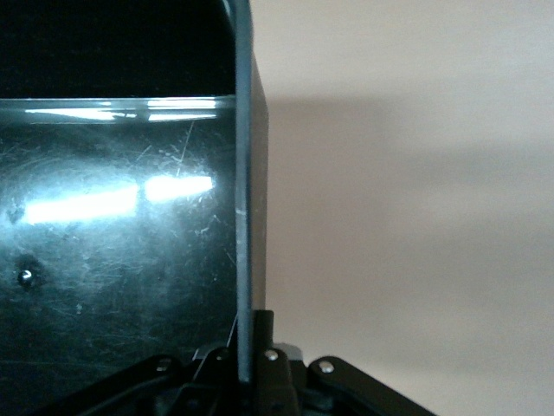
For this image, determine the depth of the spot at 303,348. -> 34.3 centimeters
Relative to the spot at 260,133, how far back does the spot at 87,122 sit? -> 9.6 centimeters
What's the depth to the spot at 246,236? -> 9.4 centimeters
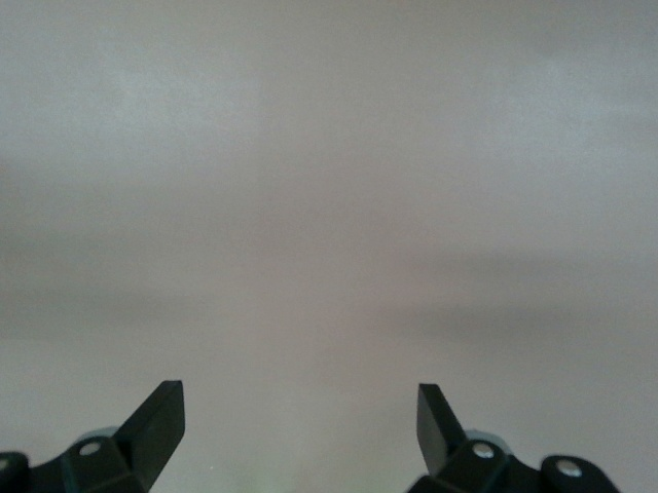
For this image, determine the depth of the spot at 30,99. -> 50.1 centimeters
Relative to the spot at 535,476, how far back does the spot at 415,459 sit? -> 50.9 centimeters
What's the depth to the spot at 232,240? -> 53.8 centimeters
